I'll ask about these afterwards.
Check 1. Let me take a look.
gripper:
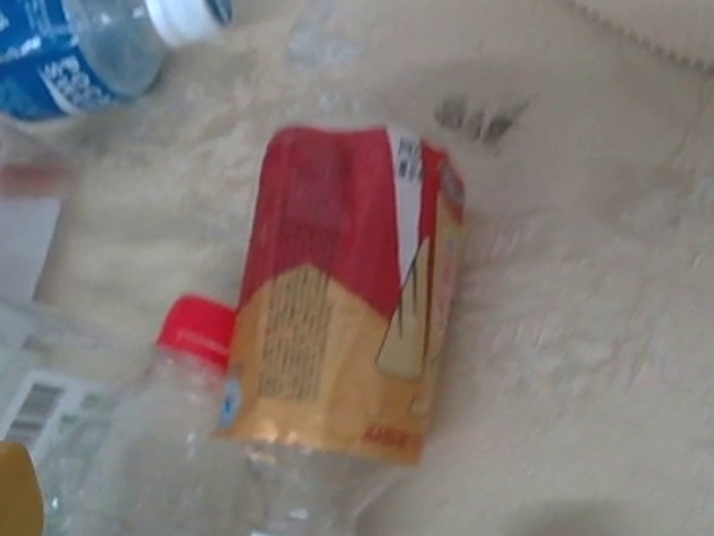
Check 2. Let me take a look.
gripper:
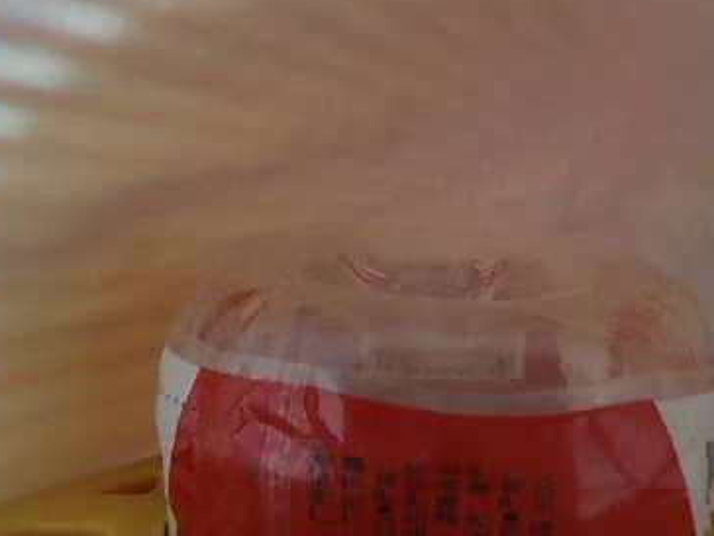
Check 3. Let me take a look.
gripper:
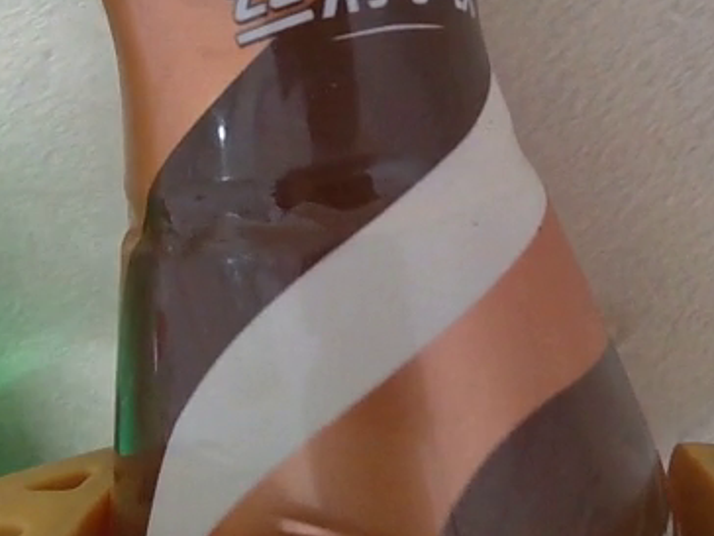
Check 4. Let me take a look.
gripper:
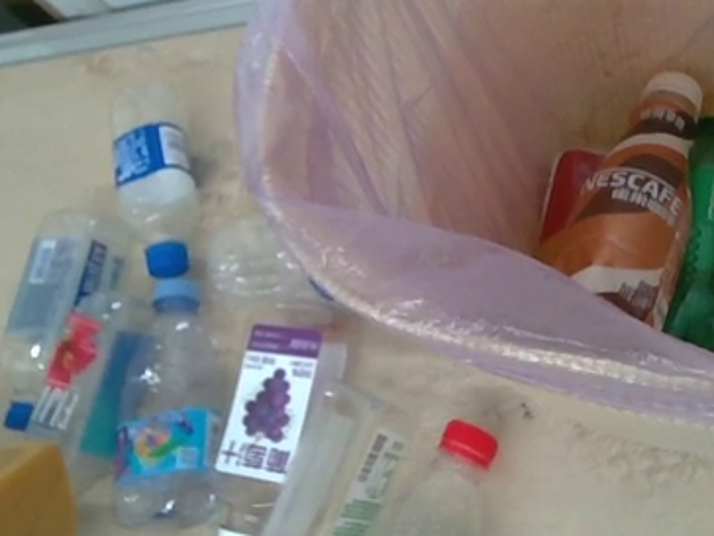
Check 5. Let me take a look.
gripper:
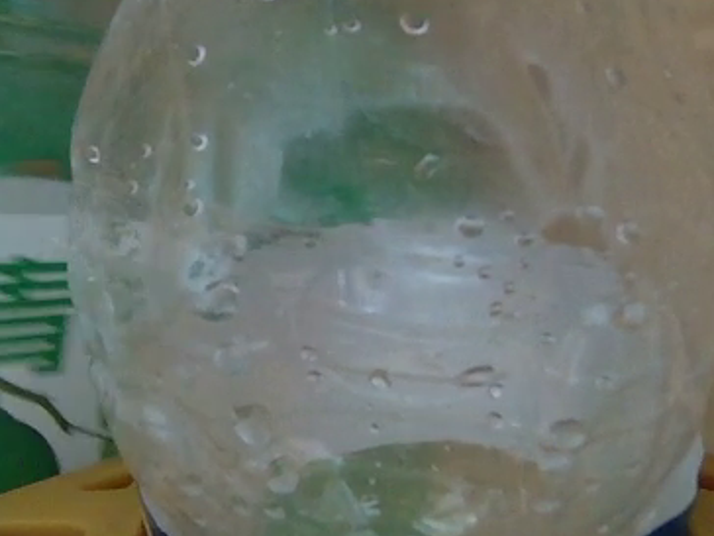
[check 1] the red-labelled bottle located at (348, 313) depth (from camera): 204 millimeters
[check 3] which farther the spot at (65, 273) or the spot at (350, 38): The spot at (65, 273)
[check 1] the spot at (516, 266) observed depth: 251 millimeters
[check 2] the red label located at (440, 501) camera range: 65 millimeters
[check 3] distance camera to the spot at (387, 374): 61 millimeters
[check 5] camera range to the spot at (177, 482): 63 millimeters
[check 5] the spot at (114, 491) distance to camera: 81 millimeters
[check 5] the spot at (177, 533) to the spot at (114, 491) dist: 20 millimeters
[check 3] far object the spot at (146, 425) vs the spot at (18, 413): The spot at (18, 413)
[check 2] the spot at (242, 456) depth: 67 millimeters
